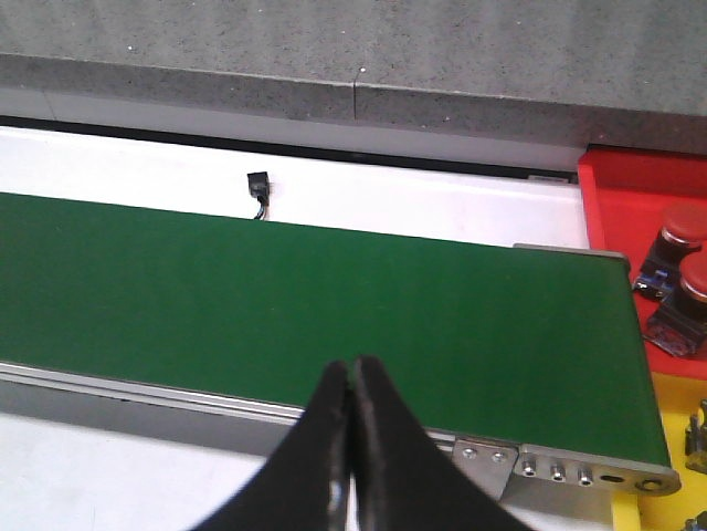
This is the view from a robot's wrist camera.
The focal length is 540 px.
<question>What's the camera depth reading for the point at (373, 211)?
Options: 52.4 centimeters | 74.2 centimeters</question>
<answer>52.4 centimeters</answer>
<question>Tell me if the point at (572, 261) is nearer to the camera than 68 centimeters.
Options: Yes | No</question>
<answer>Yes</answer>
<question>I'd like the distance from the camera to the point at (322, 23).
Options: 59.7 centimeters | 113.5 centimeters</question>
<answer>59.7 centimeters</answer>
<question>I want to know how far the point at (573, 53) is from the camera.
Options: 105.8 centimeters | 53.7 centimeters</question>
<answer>53.7 centimeters</answer>
